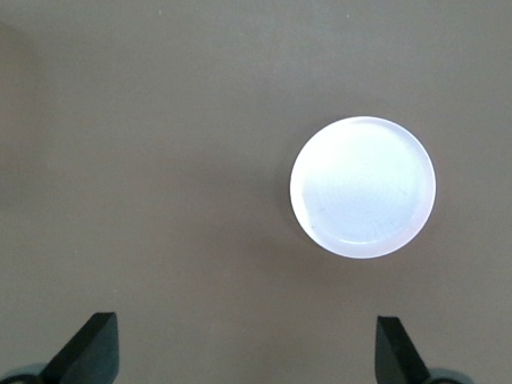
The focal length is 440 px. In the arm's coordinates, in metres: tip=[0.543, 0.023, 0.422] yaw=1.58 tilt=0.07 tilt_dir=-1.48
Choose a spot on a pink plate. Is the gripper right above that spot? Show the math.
Pink plate: at (363, 187)
Where the gripper would land: (291, 173)
Error right in the image ~ 0.094 m
Error up in the image ~ -0.019 m
Image right, in the arm's axes = (cos(yaw), sin(yaw)) = (cos(1.58), sin(1.58)) = (-0.009, 1.000)
Image up, in the arm's axes = (-sin(yaw), cos(yaw)) = (-1.000, -0.009)
Move = error right * image right + error up * image up = 0.094 * (-0.009, 1.000) + (-0.019) * (-1.000, -0.009) = (0.018, 0.094) m
Goal = tip + move = (0.543, 0.023) + (0.018, 0.094) = (0.561, 0.117) m
Length of the move = sqrt(0.018**2 + 0.094**2) = 0.096 m
Lined up (within 0.02 m)? 0.096 >= 0.02, so no
